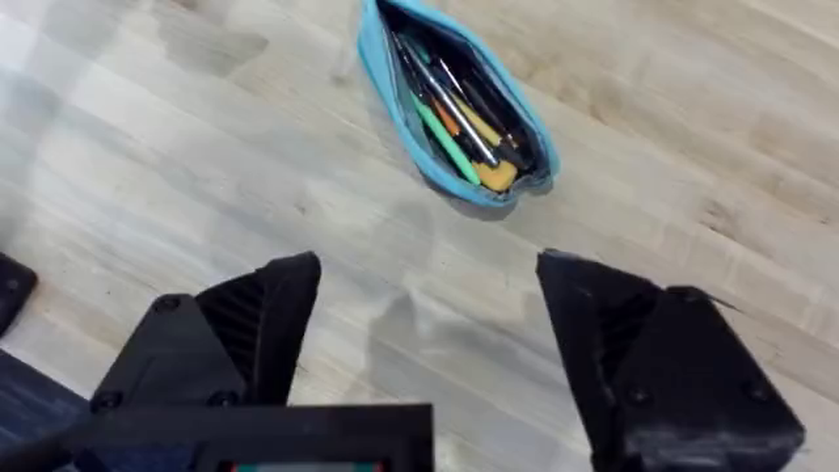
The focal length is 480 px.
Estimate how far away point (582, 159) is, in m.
0.46
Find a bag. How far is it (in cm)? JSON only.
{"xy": [403, 26], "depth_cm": 40.9}
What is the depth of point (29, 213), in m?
0.45
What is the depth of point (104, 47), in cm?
47.3
